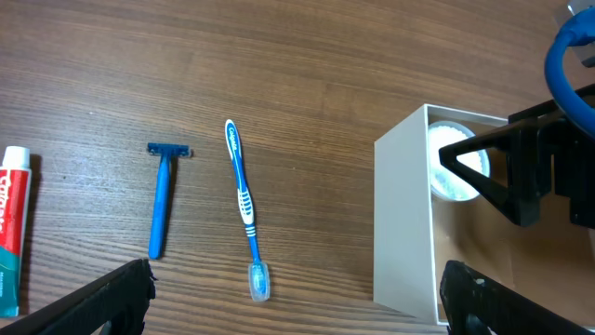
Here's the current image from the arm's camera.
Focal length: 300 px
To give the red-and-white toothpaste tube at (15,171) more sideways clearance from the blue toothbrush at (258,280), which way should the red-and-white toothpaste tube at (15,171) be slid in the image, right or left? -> left
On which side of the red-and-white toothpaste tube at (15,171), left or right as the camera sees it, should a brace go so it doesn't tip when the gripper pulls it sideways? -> right
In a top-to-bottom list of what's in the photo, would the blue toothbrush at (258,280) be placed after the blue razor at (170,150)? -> yes
